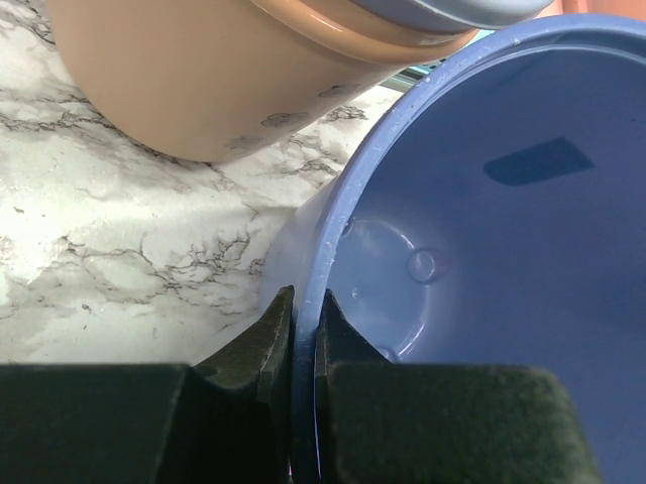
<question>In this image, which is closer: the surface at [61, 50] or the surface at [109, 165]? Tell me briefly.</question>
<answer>I'd say the surface at [61, 50].</answer>
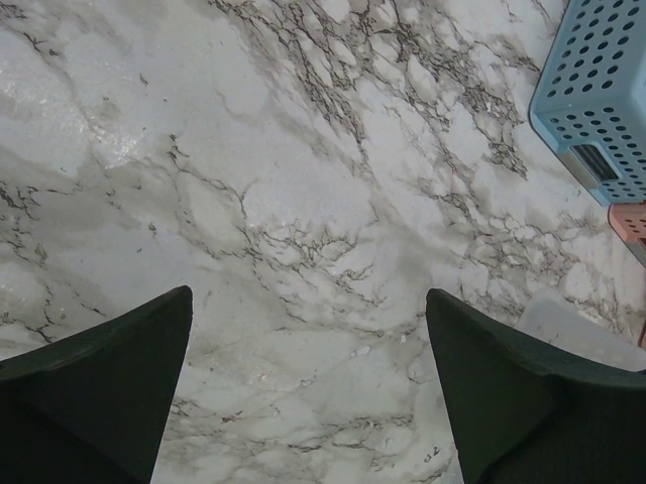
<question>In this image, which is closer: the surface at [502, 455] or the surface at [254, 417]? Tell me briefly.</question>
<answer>I'd say the surface at [502, 455].</answer>
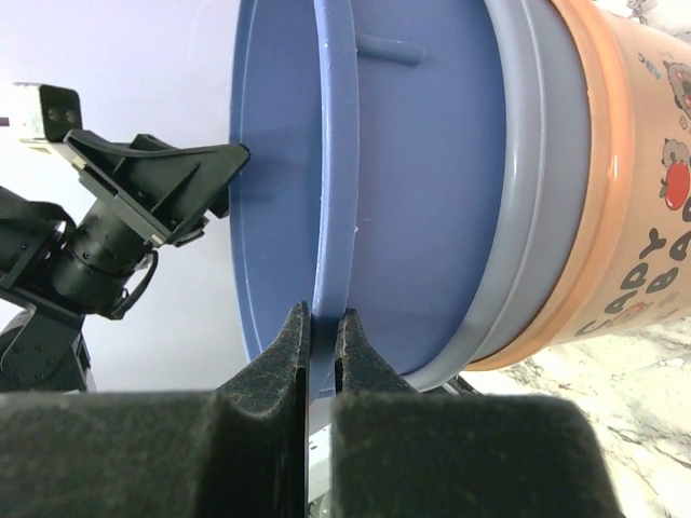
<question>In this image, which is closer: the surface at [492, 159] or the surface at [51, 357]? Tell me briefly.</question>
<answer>I'd say the surface at [492, 159].</answer>
